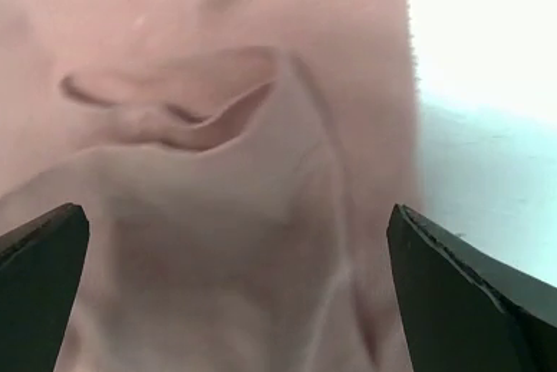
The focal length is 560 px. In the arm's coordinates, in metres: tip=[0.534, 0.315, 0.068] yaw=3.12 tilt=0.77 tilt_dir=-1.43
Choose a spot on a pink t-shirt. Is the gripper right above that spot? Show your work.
Pink t-shirt: at (131, 12)
Where the gripper would land: (255, 198)
Error right in the picture ≈ -0.043 m
Error up in the picture ≈ 0.059 m
Picture right, in the arm's axes = (cos(yaw), sin(yaw)) = (cos(3.12), sin(3.12)) = (-1.000, 0.022)
Picture up, in the arm's axes = (-sin(yaw), cos(yaw)) = (-0.022, -1.000)
Move = error right × picture right + error up × picture up = -0.043 × (-1.000, 0.022) + 0.059 × (-0.022, -1.000) = (0.042, -0.060) m
Target = tip + move = (0.534, 0.315) + (0.042, -0.060) = (0.576, 0.255) m
Distance to move = √(0.042² + (-0.060)²) = 0.073 m
Lined up (within 0.02 m)? 0.073 ≥ 0.02, so no
